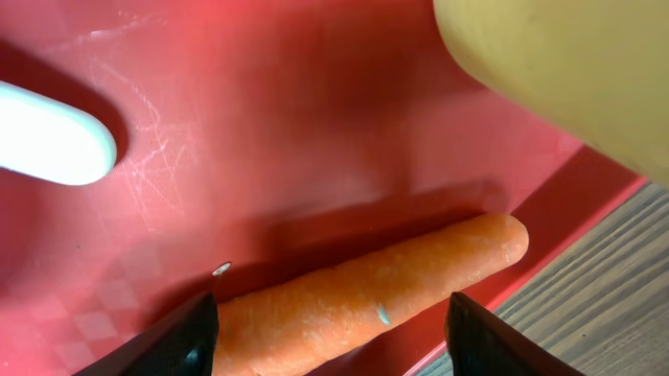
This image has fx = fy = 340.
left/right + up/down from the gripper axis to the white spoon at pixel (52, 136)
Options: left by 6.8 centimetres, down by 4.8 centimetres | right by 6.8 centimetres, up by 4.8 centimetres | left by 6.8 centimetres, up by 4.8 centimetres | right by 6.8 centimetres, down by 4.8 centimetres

left by 6.8 centimetres, up by 4.8 centimetres

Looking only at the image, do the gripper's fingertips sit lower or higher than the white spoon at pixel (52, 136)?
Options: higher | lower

lower

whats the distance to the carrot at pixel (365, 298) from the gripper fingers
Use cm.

1.1 centimetres

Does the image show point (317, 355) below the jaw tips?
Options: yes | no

yes

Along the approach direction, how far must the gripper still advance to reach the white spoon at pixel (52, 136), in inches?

0.3 inches

